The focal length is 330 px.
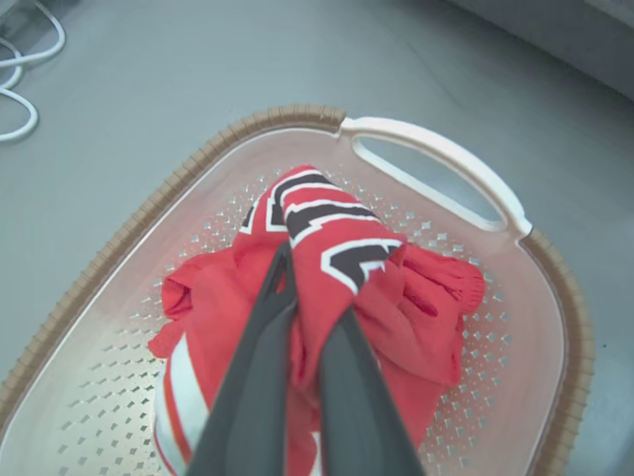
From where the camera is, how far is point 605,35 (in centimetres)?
25.7

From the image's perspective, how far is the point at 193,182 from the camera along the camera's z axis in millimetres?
195

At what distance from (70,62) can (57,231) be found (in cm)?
22.1

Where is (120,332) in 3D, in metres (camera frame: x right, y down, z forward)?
(-0.138, 0.066, 0.222)

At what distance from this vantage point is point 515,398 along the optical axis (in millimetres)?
165

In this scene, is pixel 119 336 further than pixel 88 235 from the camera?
No

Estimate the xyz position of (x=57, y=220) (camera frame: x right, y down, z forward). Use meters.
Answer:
(-0.280, -0.019, 0.333)

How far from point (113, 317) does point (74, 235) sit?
0.589ft

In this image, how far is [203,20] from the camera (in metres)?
0.393

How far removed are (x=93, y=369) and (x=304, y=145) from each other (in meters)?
0.207

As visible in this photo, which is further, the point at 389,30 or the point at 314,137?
the point at 389,30

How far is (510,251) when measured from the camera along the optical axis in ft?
0.562

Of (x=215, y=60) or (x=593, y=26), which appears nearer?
(x=593, y=26)

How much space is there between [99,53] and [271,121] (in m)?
0.353

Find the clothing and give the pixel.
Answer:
(343, 252)

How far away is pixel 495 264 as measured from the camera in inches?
7.20

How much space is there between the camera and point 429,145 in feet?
0.510

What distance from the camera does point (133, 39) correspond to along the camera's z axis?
1.268ft
